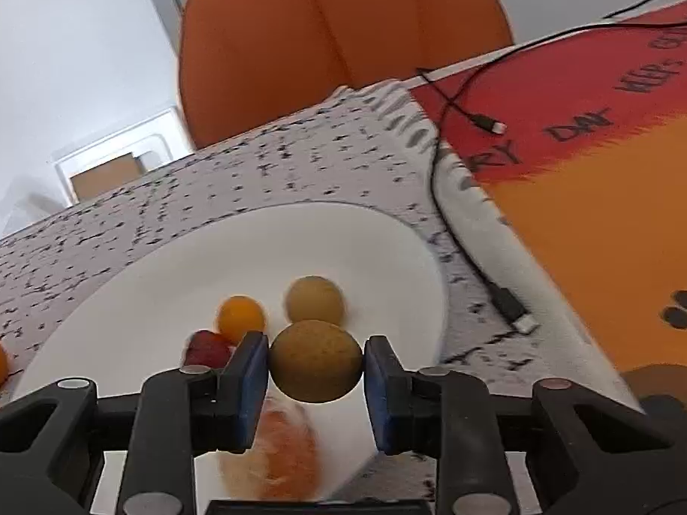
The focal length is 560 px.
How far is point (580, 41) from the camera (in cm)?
48.2
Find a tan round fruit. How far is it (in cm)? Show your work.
Pixel: (314, 299)
Endpoints: (284, 297), (345, 303)
Size in pixels = sqrt((345 - 284)**2 + (303 - 297)**2) = 61 px
Actual size ~ 2.7 cm
Depth = focal length * actual size / size in pixels = 560 * 2.7 / 61 = 24.8 cm
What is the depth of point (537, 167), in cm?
32.6
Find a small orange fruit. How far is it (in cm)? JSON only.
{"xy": [239, 315], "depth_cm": 24.9}
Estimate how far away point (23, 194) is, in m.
1.764
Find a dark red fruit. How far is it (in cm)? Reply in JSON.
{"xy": [207, 349], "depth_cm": 23.5}
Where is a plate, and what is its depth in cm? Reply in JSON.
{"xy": [168, 295], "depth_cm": 29.1}
